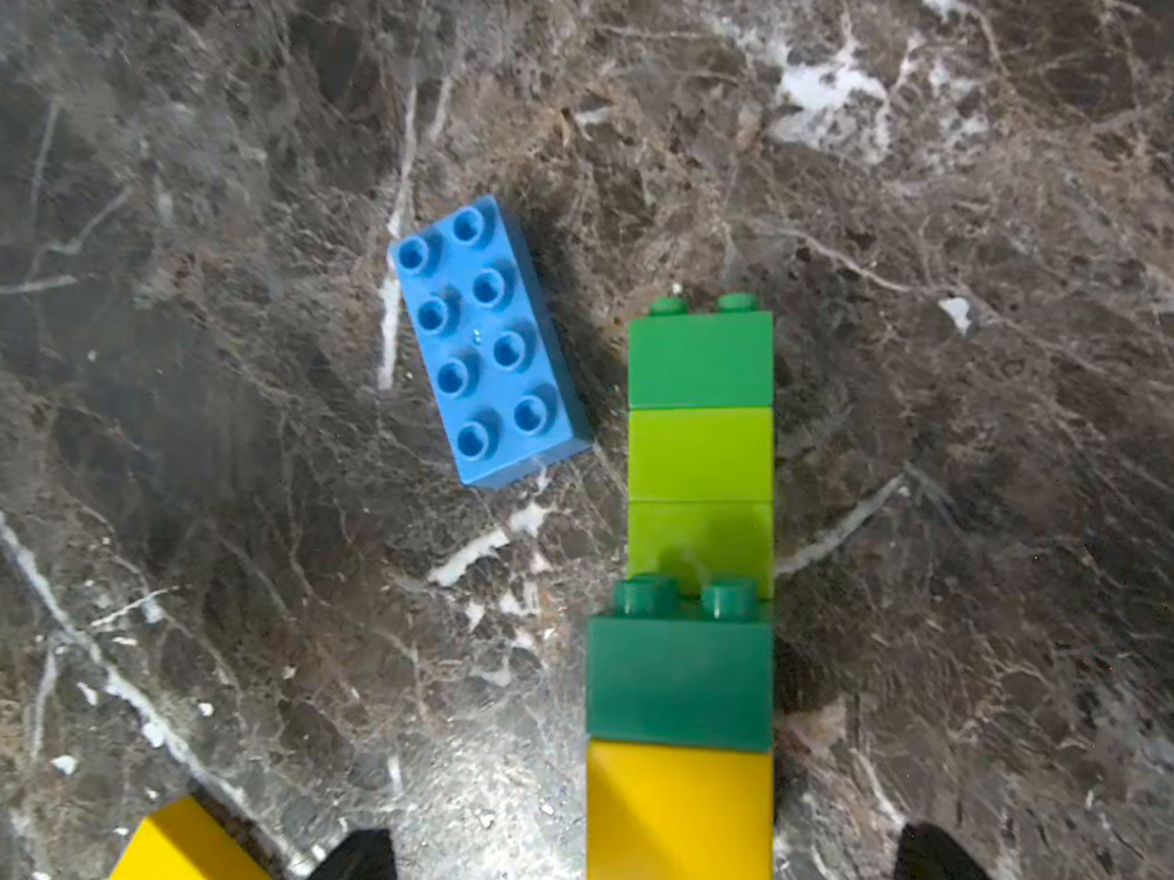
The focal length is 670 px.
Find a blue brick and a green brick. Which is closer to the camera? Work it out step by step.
Blue brick: at (474, 295), depth ~ 16.8 cm
Green brick: at (677, 664), depth ~ 11.3 cm
Compare the depths: 11.3 < 16.8
Answer: green brick
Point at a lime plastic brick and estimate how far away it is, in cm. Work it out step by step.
Pixel: (697, 450)
Opposite edges: (629, 455), (773, 455)
Size in pixels = 773 - 629 = 144 px
Real size ~ 3.1 cm
Distance from the camera = focal length * real size / size in pixels = 670 * 3.1 / 144 = 14.4 cm
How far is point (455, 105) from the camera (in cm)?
19.6
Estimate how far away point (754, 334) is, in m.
0.142
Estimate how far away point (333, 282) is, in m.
0.202
